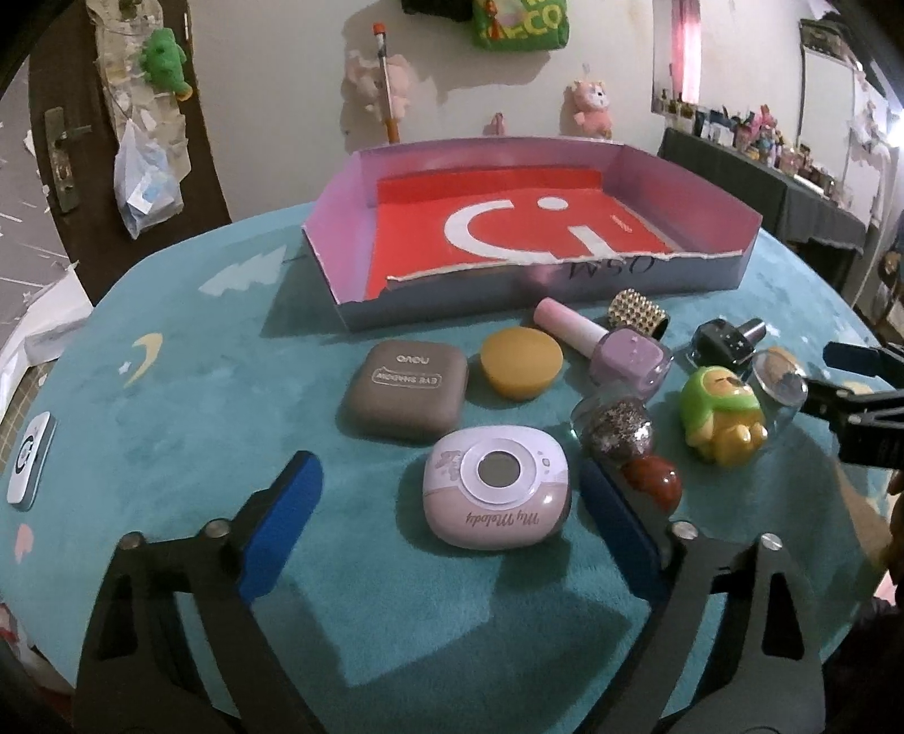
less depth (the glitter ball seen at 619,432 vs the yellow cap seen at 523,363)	the glitter ball
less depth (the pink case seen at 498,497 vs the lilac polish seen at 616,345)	the pink case
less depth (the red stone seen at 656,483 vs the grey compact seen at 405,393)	the red stone
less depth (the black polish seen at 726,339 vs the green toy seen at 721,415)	the green toy
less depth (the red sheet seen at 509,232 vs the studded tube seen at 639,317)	the studded tube
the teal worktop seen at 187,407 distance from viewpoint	16.3 cm
